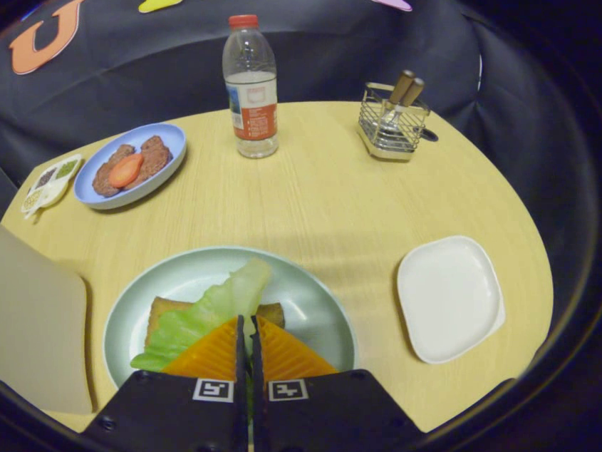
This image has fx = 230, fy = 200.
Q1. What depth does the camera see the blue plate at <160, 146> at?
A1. That's 301 mm.

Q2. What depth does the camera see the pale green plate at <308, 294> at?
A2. That's 178 mm.

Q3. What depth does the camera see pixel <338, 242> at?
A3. That's 234 mm.

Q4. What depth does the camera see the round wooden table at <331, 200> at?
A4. That's 272 mm.

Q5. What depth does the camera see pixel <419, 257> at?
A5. That's 219 mm.

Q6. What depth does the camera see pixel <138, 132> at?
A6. That's 317 mm.

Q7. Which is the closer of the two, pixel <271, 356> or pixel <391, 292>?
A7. Looks like pixel <271, 356>.

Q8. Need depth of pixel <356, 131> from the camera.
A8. 380 mm from the camera.

